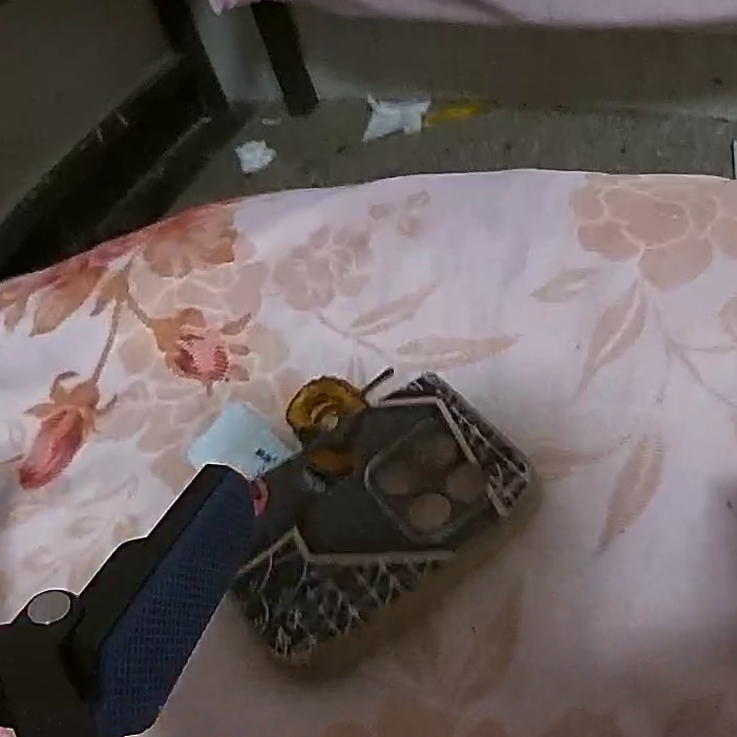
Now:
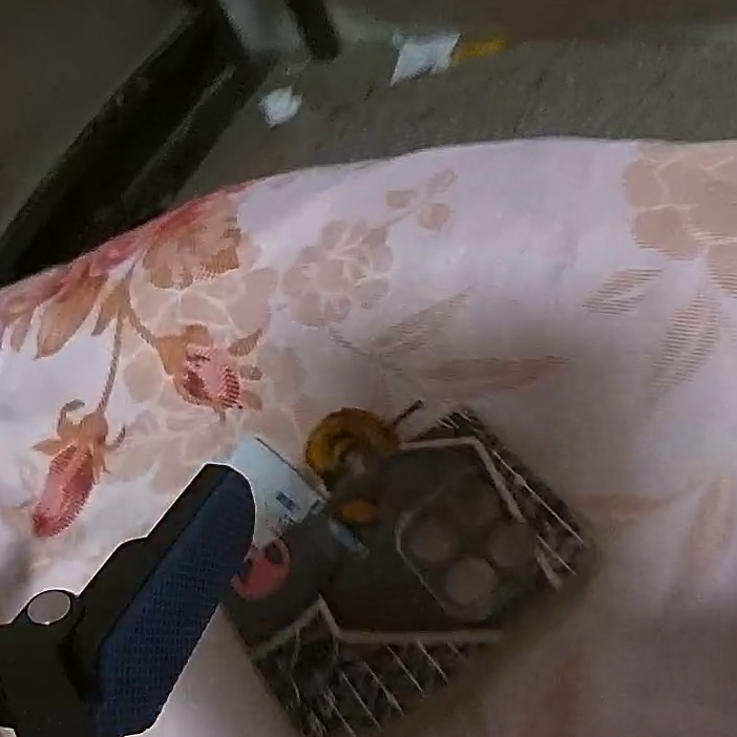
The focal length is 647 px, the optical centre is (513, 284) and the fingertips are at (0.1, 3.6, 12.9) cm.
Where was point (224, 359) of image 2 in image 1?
[215, 338]
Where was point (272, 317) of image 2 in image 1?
[262, 302]
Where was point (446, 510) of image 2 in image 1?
[410, 454]
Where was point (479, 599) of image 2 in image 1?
[436, 526]
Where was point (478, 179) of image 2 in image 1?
[448, 198]
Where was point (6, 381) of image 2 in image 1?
out of view
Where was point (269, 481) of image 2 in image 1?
[250, 439]
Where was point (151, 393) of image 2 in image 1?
[144, 366]
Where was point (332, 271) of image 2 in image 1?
[319, 266]
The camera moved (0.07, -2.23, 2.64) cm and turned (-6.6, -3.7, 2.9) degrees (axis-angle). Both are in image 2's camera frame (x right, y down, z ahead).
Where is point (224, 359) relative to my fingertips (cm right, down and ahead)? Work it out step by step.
In image 1: (215, 338)
Lens distortion: large, but it has little effect on this depth
Corrected for the turn = (215, 338) rotated by (6.6, 3.7, -2.9) degrees = (267, 276)
Disparity in y = 276 - 359 = -83 px
Pixels from centre = 276 - 284 = -8 px
Depth = (focal length × move down - pixels from centre × move ahead) / disparity = (647 × (-2.23) - (-8) × 2.64) / (-83) = (-1442.81 - (-21.12)) / (-83) = -1421.69 / (-83) = 17.1 cm
Right of the camera ≈ -8.3 cm
Down from the camera ≈ 2.2 cm
Offset = (right, down, depth) - fingertips = (-8.3, 2.2, 17.1) - (0.1, 3.6, 12.9) = (-8.4, -1.4, 4.2) cm
Between the fingers? no
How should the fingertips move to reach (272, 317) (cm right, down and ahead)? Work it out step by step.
In image 1: (262, 302)
Lens distortion: small
Corrected for the turn = (262, 302) rotated by (6.6, 3.7, -2.9) degrees = (308, 239)
Disparity in y = 239 - 317 = -78 px
Pixels from centre = 239 - 284 = -45 px
Depth = (focal length × move down - pixels from centre × move ahead) / disparity = (647 × (-2.23) - (-45) × 2.64) / (-78) = (-1442.81 - (-118.8)) / (-78) = -1324.01 / (-78) = 17.0 cm
Right of the camera ≈ -6.6 cm
Down from the camera ≈ 0.9 cm
Offset = (right, down, depth) - fingertips = (-6.6, 0.9, 17.0) - (0.1, 3.6, 12.9) = (-6.7, -2.7, 4.1) cm
Between the fingers? no
